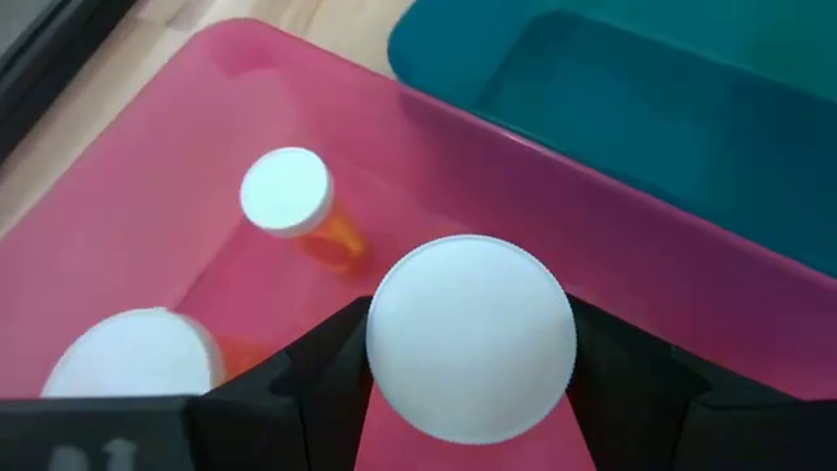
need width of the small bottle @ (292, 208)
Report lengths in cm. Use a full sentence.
The small bottle @ (292, 208) measures 2.2 cm across.
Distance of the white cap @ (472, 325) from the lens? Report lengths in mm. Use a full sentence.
The distance between the lens and the white cap @ (472, 325) is 92 mm.
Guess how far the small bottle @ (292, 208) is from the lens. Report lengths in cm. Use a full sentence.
Measured from the camera, the small bottle @ (292, 208) is 12.0 cm away.
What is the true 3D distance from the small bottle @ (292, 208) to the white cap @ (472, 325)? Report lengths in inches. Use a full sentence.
Going straight from the small bottle @ (292, 208) to the white cap @ (472, 325) covers 2.4 in.
